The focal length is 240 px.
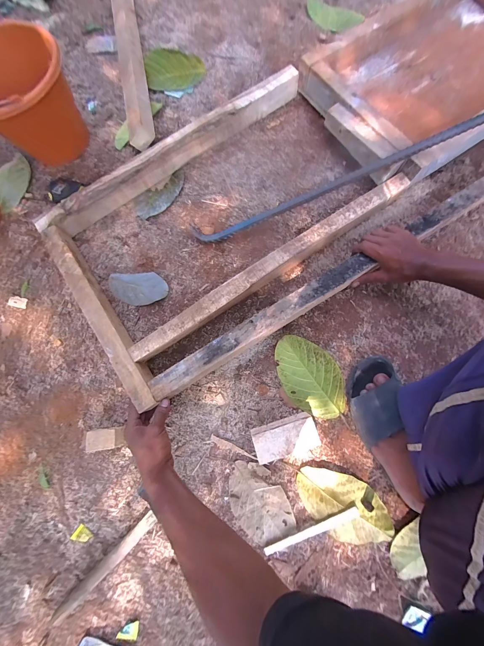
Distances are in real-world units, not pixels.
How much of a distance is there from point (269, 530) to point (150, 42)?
1.28m

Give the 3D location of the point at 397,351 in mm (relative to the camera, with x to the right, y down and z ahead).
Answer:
(330, 61, 516)

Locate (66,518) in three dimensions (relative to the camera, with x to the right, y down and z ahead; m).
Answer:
(-0.333, 0.370, 0.462)

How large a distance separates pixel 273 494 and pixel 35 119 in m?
1.00

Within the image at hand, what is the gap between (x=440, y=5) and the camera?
25.76 inches

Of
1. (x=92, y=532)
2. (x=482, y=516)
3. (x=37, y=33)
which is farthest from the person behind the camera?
(x=37, y=33)

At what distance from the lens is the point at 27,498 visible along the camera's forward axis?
474 mm

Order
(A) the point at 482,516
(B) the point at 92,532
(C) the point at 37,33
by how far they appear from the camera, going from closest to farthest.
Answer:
(A) the point at 482,516, (B) the point at 92,532, (C) the point at 37,33

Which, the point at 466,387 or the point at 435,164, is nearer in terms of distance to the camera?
the point at 466,387

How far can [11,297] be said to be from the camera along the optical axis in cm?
56.2

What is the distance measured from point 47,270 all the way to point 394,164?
0.81 m

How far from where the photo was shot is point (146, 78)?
0.65 m

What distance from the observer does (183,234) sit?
1.928 feet

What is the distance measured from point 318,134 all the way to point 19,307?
842 mm

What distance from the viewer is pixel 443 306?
531mm

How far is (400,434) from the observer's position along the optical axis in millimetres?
421

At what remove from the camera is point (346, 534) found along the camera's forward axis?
448 mm

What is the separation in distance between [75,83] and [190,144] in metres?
0.43

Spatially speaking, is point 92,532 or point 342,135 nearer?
point 92,532

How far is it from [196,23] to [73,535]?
131.1cm

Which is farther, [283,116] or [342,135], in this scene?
[283,116]

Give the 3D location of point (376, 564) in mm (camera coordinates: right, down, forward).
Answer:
(246, 439, 444)

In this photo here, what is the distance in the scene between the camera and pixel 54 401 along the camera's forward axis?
0.51m
